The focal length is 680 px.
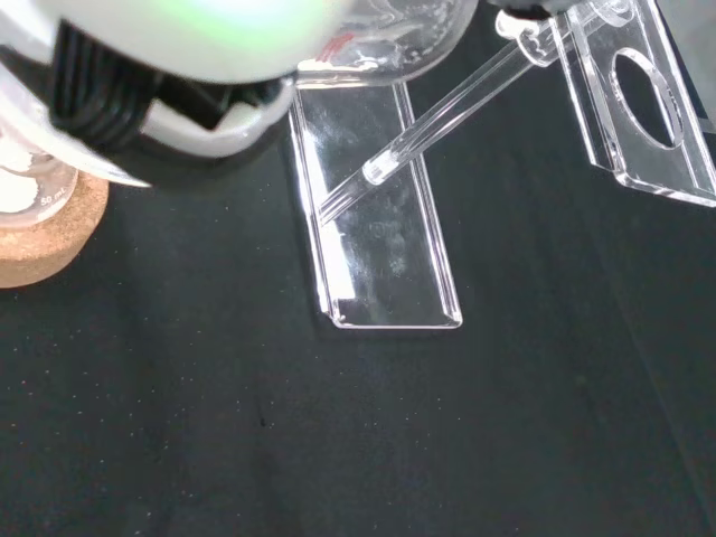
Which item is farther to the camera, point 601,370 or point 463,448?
point 601,370

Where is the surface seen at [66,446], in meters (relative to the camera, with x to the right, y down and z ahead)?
(-0.114, 0.069, 0.268)

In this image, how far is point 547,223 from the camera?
1.678 feet

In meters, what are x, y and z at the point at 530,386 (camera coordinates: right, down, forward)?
(0.107, 0.074, 0.434)

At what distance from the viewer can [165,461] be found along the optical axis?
0.29 m

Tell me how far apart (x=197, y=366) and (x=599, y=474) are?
27.4 cm

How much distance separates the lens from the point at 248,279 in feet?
1.12

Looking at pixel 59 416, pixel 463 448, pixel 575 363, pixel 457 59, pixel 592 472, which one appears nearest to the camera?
pixel 59 416

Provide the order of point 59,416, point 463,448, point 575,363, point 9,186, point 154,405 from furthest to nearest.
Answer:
1. point 575,363
2. point 463,448
3. point 154,405
4. point 59,416
5. point 9,186

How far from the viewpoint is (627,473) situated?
45.6 centimetres

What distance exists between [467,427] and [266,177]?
0.18 metres

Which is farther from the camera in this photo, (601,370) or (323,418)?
(601,370)

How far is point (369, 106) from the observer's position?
44.2 cm

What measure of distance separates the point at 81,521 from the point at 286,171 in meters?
0.20

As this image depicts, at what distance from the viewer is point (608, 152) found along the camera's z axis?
0.24 meters

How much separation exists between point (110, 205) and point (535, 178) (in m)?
0.33

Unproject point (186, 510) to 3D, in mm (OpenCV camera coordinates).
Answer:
(-72, 100, 284)

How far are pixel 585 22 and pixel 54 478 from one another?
26.7 cm

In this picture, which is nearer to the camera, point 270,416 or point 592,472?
point 270,416

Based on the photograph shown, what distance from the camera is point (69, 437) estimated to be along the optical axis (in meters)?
0.27

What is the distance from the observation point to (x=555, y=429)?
17.01 inches

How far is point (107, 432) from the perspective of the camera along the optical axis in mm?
278

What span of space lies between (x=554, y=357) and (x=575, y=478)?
0.254 feet
